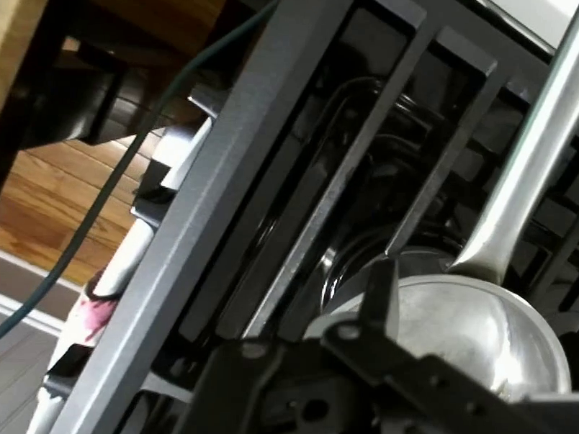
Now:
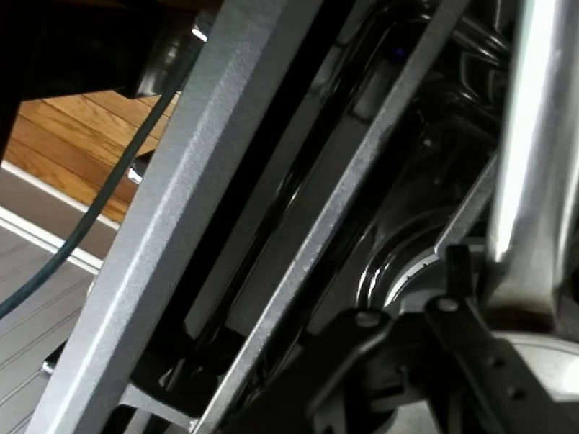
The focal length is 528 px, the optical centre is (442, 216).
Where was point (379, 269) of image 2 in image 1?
[336, 279]
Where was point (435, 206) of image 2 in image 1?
[381, 224]
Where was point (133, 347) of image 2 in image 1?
[155, 341]
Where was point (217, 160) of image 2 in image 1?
[228, 195]
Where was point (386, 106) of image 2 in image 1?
[350, 153]
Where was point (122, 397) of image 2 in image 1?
[142, 383]
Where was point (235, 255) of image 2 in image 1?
[230, 267]
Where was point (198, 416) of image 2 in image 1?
hidden
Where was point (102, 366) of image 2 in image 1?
[130, 358]
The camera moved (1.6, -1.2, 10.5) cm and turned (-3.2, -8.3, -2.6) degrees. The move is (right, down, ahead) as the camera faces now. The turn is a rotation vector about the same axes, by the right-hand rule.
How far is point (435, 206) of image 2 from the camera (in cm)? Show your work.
In image 1: (381, 224)
Lens distortion: small
With the camera's turn undone = (381, 224) rotated by (3.2, 8.3, 2.6) degrees = (458, 193)
Disparity in x = 458 - 435 = 23 px
Pixels from centre = 458 - 442 = 16 px
Depth = (focal length × move right - pixels from centre × move ahead) / disparity = (528 × 1.6 - 16 × 10.5) / 23 = (844.8 - 168) / 23 = 676.8 / 23 = 29.4 cm
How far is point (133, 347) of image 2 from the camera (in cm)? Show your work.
In image 1: (155, 341)
Lens distortion: small
With the camera's turn undone = (155, 341) rotated by (3.2, 8.3, 2.6) degrees = (246, 293)
Disparity in x = 246 - 133 = 113 px
Pixels from centre = 246 - 442 = -196 px
Depth = (focal length × move right - pixels from centre × move ahead) / disparity = (528 × 1.6 - (-196) × 10.5) / 113 = (844.8 - (-2058)) / 113 = 2902.8 / 113 = 25.7 cm
